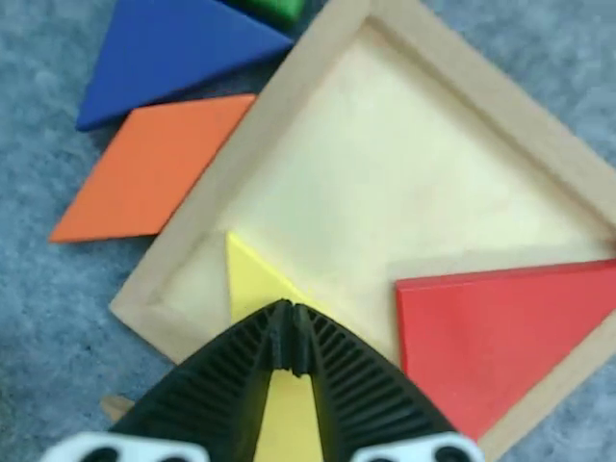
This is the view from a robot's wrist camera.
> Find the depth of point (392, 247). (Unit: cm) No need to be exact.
13 centimetres
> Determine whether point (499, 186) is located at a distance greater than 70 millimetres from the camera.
Yes
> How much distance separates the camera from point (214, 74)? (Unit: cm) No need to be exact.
12 centimetres
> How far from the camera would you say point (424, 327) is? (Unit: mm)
122 millimetres
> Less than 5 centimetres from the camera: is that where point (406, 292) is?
No
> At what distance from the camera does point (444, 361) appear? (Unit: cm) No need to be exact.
12 centimetres
